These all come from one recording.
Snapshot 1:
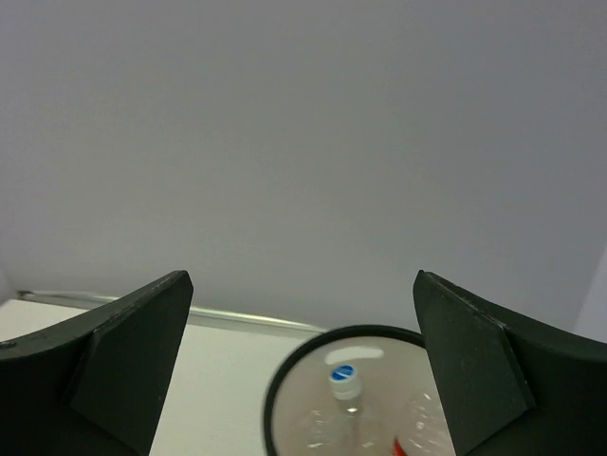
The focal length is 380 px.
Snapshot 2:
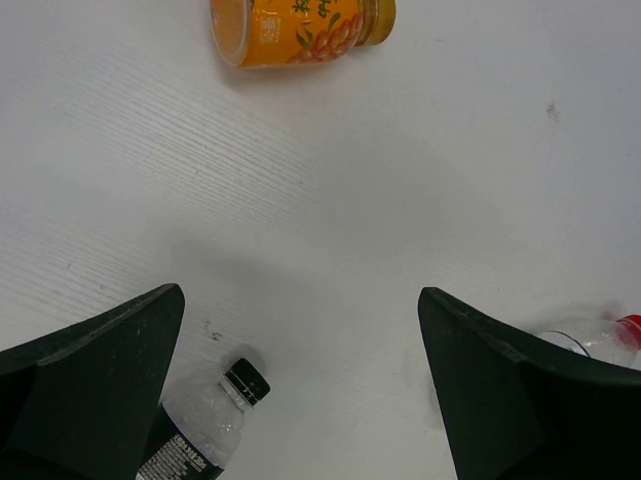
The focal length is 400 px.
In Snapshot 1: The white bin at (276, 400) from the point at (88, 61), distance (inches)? 22.2 inches
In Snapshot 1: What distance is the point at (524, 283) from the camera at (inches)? 23.1 inches
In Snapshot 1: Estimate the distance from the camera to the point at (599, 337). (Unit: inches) 20.4 inches
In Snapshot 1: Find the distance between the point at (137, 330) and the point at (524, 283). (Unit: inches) 24.8 inches
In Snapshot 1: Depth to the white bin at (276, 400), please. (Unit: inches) 12.9 inches
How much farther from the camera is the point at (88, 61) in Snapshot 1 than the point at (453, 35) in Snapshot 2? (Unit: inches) 9.5 inches
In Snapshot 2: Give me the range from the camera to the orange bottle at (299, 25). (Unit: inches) 9.0 inches
